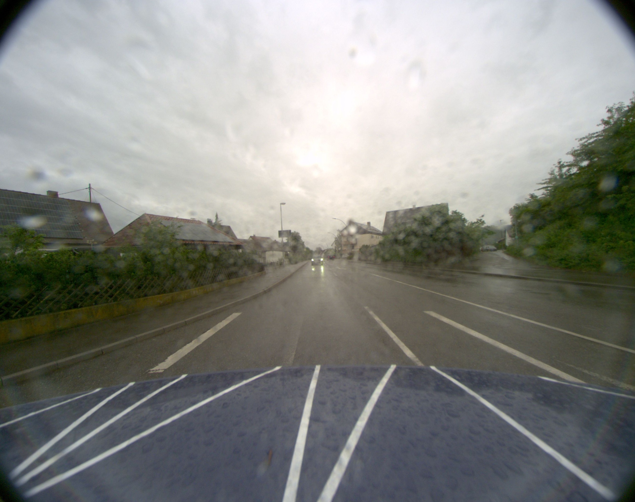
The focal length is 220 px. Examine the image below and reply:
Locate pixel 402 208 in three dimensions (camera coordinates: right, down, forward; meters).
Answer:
(15.30, -8.11, 40.67)

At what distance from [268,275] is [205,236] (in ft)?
20.2

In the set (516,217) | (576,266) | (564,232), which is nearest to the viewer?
(576,266)

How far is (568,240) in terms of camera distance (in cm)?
1373

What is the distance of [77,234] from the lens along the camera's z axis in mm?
21202

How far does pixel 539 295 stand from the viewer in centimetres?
752

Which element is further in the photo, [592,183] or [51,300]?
[592,183]

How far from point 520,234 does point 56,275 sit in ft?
106

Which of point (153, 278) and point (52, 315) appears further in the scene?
point (153, 278)

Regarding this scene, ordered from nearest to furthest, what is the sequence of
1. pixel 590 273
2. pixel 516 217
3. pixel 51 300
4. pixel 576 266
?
pixel 51 300 < pixel 590 273 < pixel 576 266 < pixel 516 217

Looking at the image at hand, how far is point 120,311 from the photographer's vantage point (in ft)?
19.2

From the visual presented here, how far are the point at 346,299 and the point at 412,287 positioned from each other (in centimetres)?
362

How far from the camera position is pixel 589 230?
12.5 m

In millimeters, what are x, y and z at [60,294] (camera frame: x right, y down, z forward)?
(-5899, 928, 5090)

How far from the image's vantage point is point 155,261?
24.4 ft

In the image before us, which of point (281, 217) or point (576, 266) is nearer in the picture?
point (576, 266)

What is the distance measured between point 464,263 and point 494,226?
25.2 meters

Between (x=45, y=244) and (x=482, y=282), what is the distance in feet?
59.2

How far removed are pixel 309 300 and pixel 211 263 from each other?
16.6 ft

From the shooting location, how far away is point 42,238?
8.10 m

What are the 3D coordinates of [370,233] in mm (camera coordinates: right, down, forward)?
(15346, -5976, 66592)

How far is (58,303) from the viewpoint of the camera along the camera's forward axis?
4.91m

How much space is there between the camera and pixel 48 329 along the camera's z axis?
4.69 m
